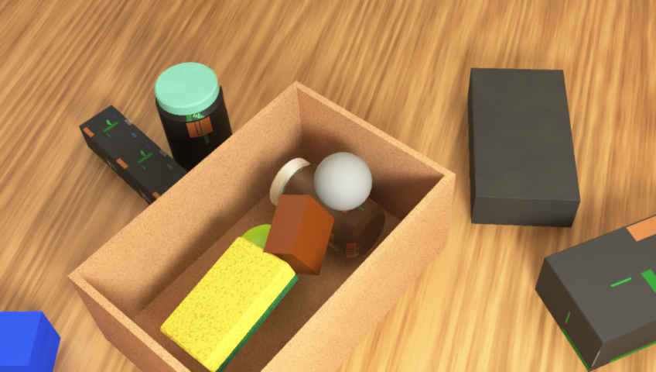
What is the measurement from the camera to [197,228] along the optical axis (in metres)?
0.801

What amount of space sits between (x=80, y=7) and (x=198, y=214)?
0.466 m

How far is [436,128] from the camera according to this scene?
3.045 ft

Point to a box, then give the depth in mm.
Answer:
(521, 149), 839 mm

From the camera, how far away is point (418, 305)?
2.584 ft

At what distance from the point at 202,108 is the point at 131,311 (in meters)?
0.221

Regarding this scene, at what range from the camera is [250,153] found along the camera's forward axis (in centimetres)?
80.7

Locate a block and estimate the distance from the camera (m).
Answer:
(299, 233), 0.702 m

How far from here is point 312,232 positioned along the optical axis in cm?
71.9

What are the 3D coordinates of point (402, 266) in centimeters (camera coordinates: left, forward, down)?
(-7.1, 74.9, 7.6)

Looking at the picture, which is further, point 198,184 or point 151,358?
point 198,184

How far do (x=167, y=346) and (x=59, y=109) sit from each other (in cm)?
37.0

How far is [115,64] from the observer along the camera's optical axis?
3.356 feet

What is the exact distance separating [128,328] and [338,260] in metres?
0.246

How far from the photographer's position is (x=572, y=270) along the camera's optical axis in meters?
0.733

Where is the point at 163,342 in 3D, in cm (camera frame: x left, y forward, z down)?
(16.1, 77.4, 15.4)

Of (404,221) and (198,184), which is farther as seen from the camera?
(198,184)

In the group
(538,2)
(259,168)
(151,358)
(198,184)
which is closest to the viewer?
(151,358)

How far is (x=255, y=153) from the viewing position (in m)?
0.815
